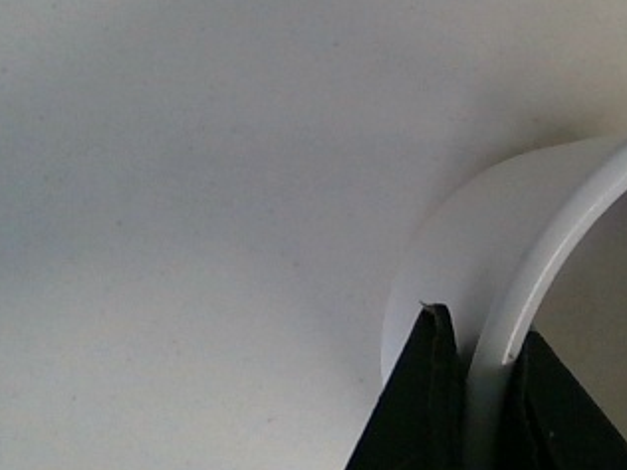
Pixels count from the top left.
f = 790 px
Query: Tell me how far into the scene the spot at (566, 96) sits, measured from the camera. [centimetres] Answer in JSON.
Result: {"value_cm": 17.8}
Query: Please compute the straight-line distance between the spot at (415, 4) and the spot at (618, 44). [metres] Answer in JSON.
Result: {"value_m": 0.050}
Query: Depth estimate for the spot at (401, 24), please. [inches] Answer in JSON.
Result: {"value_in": 6.9}
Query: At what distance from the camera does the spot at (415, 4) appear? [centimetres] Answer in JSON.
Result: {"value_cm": 17.6}
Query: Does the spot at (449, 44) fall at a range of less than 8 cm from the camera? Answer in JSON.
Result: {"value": false}
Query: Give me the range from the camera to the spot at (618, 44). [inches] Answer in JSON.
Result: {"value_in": 7.1}
